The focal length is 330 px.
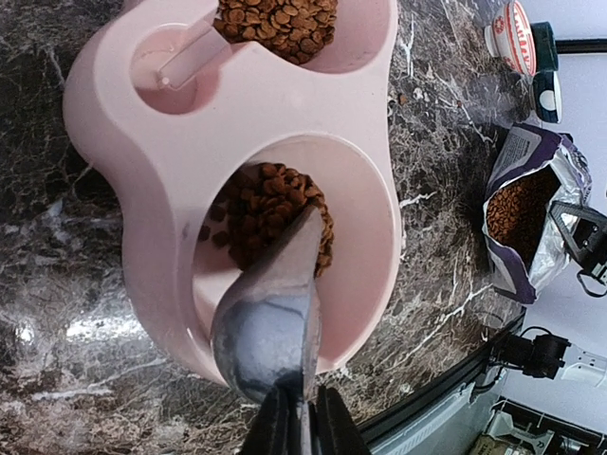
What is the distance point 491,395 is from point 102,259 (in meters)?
0.881

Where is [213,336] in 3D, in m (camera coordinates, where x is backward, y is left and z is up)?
(-0.100, 0.027, -0.035)

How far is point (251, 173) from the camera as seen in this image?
0.171m

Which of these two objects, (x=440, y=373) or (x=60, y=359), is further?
(x=440, y=373)

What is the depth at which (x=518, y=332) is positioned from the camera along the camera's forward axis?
69.7 centimetres

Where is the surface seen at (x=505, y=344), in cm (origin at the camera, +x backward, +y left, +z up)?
(-55.3, -43.7, -24.2)

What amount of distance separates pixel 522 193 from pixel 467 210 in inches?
3.24

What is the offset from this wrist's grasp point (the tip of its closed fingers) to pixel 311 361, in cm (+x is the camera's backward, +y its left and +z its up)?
(-0.5, -0.3, 1.2)

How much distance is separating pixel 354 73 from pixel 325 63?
0.031m

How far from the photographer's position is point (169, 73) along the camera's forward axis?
11.9cm

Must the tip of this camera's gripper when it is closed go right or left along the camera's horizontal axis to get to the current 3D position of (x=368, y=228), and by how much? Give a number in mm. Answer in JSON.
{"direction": "right", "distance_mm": 40}

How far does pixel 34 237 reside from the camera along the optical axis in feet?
0.380

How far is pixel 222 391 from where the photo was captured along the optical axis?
189 mm

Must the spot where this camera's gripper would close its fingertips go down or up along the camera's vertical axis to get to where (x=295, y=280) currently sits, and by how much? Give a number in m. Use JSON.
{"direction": "up", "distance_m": 0.037}

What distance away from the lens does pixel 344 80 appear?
0.145 metres

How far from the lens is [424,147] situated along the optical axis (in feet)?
0.923

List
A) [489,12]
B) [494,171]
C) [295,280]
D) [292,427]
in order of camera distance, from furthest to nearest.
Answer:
[489,12] → [494,171] → [295,280] → [292,427]

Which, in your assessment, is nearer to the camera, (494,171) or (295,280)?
(295,280)

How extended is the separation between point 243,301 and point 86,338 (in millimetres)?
103

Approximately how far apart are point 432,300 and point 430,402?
0.615 feet

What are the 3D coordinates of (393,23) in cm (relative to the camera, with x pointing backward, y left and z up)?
(-16.3, -5.9, 12.3)

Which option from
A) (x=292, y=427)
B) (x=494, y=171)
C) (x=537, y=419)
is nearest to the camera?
(x=292, y=427)

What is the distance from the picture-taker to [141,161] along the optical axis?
4.00 inches

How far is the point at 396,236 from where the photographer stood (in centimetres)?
18.6

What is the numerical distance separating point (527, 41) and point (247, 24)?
0.482m

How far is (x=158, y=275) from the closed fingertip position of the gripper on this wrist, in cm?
7.1

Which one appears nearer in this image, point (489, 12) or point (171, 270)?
point (171, 270)
